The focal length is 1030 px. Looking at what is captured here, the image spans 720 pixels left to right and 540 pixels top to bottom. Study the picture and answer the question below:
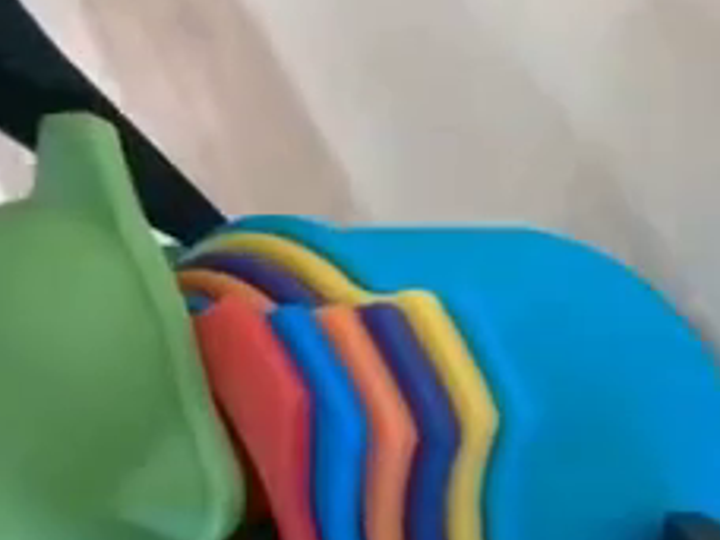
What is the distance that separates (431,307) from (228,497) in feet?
0.095

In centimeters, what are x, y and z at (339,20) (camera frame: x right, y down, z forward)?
(-0.4, -4.7, 20.4)

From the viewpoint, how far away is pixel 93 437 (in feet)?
0.342

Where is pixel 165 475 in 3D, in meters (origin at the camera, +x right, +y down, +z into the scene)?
(-0.019, 0.021, 0.101)

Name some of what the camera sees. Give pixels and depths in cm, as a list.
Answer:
- light blue cup [592,412]: 10.9 cm

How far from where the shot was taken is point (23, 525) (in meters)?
0.107

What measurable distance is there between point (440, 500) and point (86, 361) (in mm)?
39

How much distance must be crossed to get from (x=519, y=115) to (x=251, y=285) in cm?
7.4

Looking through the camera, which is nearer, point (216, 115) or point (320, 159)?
point (320, 159)

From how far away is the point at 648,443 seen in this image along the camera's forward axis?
0.113 meters

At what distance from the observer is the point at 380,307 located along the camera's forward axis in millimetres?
106

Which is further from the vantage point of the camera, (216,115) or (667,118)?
(216,115)

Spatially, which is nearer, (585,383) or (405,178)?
(585,383)

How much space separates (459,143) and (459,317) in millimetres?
79

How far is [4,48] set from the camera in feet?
0.454

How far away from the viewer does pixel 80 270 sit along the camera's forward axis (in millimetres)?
109

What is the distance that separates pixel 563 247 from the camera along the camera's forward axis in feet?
0.433

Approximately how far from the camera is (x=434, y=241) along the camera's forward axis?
125 mm
